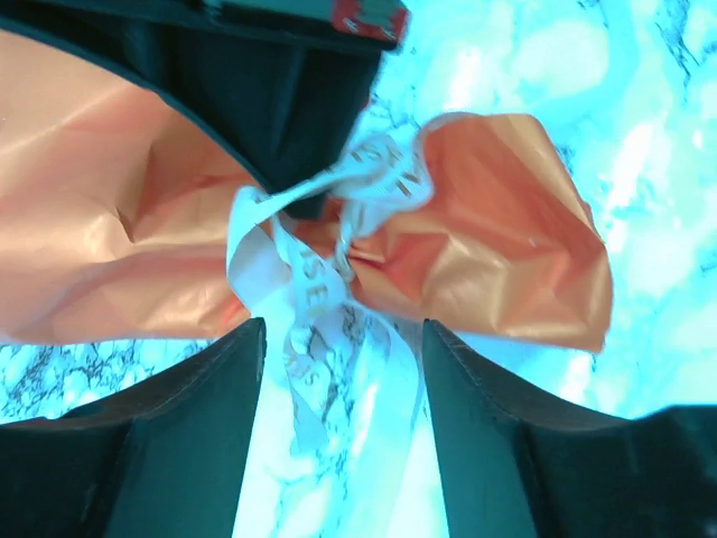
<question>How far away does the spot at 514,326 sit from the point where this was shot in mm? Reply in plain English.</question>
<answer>Maybe 169 millimeters.</answer>
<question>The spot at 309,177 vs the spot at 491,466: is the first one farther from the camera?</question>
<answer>yes</answer>
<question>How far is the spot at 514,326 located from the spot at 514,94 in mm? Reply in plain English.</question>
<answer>About 153 millimeters, straight-line.</answer>
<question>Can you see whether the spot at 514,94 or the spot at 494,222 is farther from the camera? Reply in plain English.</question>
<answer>The spot at 514,94 is further away.</answer>
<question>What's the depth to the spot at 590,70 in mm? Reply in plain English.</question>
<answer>245 millimeters, roughly.</answer>
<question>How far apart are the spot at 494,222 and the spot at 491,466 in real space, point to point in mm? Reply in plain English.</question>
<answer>That's roughly 122 millimeters.</answer>
